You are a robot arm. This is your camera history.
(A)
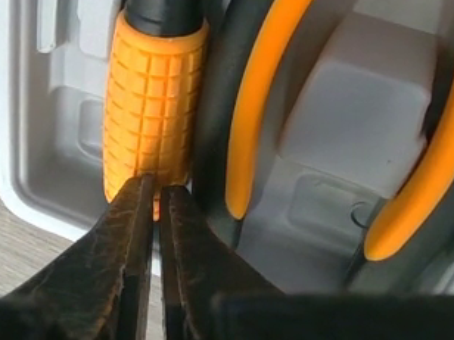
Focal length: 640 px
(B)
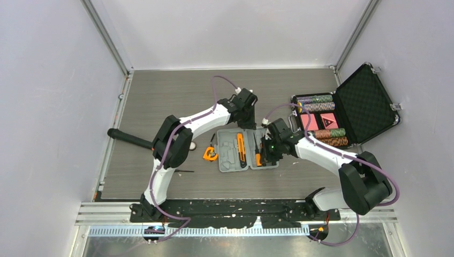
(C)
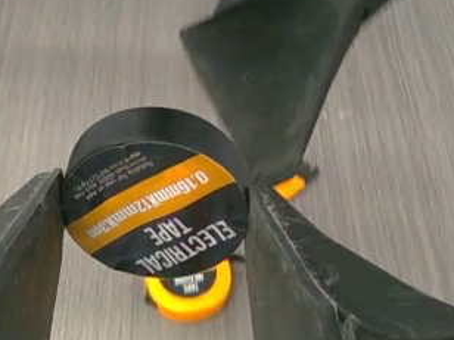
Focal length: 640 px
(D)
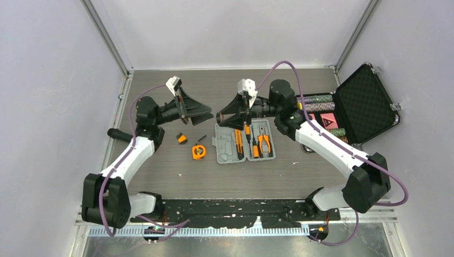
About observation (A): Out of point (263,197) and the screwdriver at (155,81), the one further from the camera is point (263,197).
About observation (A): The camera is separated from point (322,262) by 6.4 inches.
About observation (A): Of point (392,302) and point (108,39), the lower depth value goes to point (392,302).
